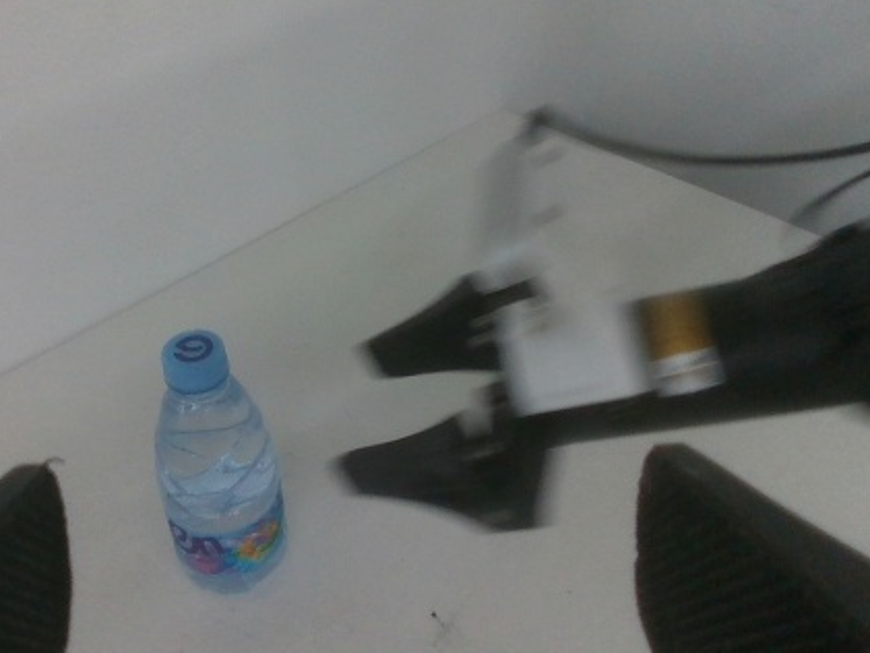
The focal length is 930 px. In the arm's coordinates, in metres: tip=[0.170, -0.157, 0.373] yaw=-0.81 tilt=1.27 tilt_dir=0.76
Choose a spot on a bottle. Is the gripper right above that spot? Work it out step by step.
Bottle: pixel (215, 463)
Spot straight below the gripper: below the image
Error right in the image ≈ -0.069 m
Error up in the image ≈ 0.244 m
Image right, in the arm's axes = (cos(yaw), sin(yaw)) = (cos(-0.81), sin(-0.81)) = (0.689, -0.724)
Image up, in the arm's axes = (-sin(yaw), cos(yaw)) = (0.724, 0.689)
Move = error right × image right + error up × image up = -0.069 × (0.689, -0.724) + 0.244 × (0.724, 0.689) = (0.129, 0.218) m
Goal = tip + move = (0.170, -0.157) + (0.129, 0.218) = (0.299, 0.061) m
Length of the move = √(0.129² + 0.218²) = 0.253 m
Lined up (within 0.02 m)? 0.253 ≥ 0.02, so no
